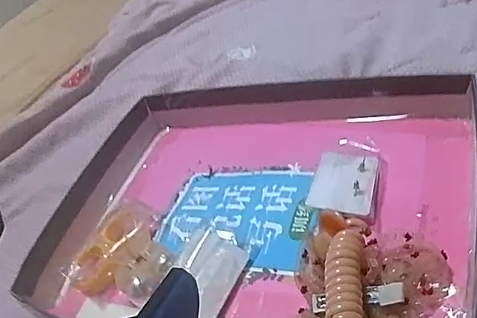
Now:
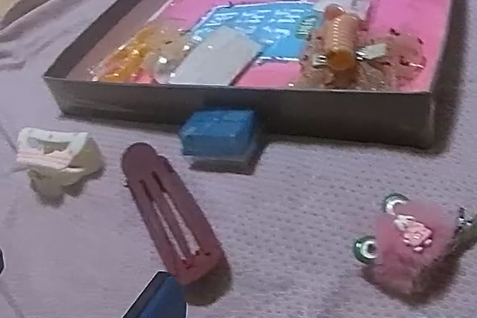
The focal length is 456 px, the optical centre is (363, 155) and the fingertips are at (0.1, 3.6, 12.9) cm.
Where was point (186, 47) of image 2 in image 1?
[161, 260]
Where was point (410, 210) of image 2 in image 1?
out of view
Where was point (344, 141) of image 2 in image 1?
out of view
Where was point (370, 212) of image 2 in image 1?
out of view
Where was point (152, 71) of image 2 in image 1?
[126, 291]
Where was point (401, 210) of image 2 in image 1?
out of view
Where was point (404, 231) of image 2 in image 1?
out of view
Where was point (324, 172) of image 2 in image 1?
out of view
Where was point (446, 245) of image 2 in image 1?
out of view
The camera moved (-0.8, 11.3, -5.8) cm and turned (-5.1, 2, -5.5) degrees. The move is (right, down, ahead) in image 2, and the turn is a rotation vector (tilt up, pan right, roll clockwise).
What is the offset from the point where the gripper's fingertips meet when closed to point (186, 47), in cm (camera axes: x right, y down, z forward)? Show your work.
Match in image 1: (161, 260)
Lens distortion: too large to triangulate
Estimated depth ≈ 31.7 cm
Right of the camera ≈ -13.3 cm
Down from the camera ≈ -8.1 cm
Offset = (right, down, depth) − fingertips = (-13.3, -8.1, 31.7) − (0.1, 3.6, 12.9) = (-13.4, -11.7, 18.8) cm
Would closing now pinch that exact spot? no
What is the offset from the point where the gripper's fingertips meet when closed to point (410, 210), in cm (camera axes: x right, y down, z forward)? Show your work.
Match in image 1: out of view, so can't triangulate
Estimated depth ≈ 20.0 cm
Right of the camera = (x − centre x) × depth / focal length = (410 − 363) × 20.0 / 456 = 2.1 cm
Down from the camera = (y − centre y) × depth / focal length = (210 − 155) × 20.0 / 456 = 2.4 cm
Offset = (right, down, depth) − fingertips = (2.1, 2.4, 20.0) − (0.1, 3.6, 12.9) = (2.0, -1.2, 7.1) cm
Would closing now pinch that exact spot? no
